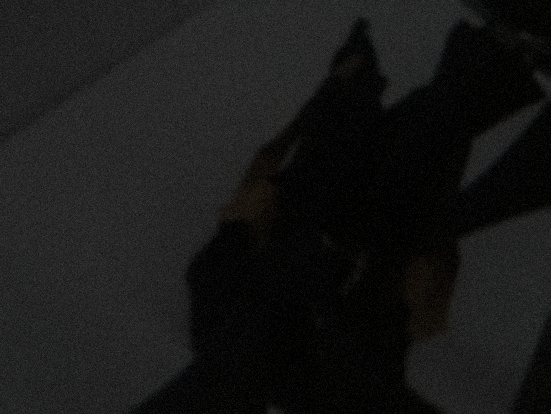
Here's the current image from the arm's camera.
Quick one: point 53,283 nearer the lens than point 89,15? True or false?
true
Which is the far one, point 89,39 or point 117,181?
point 89,39
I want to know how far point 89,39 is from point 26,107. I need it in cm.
roughly 11.2 centimetres
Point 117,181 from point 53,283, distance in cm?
roughly 12.2 centimetres
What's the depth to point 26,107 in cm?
roughly 51.0 centimetres
